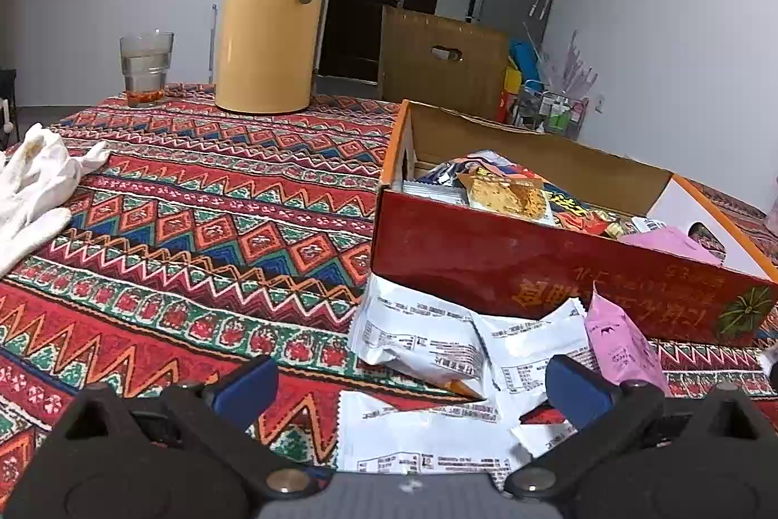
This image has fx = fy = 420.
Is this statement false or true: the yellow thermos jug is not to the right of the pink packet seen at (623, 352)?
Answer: true
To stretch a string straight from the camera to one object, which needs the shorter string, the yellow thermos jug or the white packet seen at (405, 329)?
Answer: the white packet
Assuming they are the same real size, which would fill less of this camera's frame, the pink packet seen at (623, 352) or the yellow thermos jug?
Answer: the yellow thermos jug
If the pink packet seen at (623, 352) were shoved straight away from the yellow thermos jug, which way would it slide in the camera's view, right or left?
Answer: right
